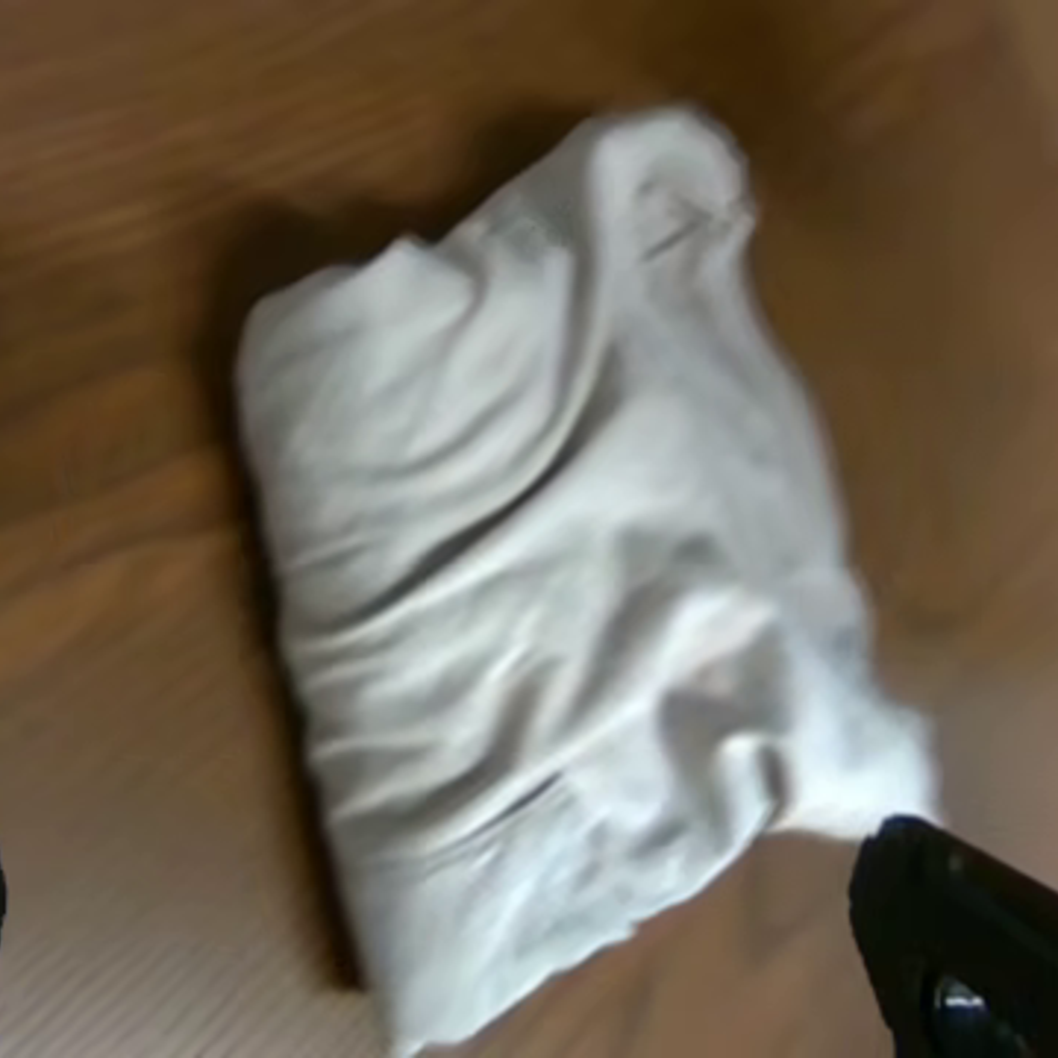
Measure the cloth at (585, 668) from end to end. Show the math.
Actual size ~ 17.8 cm
Endpoints: (446, 240), (663, 905)
Apparent size = sqrt((663 - 446)**2 + (905 - 240)**2) = 700 px
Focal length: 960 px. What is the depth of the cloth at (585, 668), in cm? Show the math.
Distance from the camera = focal length * actual size / apparent size = 960 * 17.8 / 700 = 24.4 cm
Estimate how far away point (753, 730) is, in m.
0.256
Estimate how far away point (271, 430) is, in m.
0.225
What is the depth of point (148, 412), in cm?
23.9
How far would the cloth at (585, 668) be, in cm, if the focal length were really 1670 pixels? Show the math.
Distance from the camera = focal length * actual size / apparent size = 1670 * 17.8 / 700 = 42.5 cm
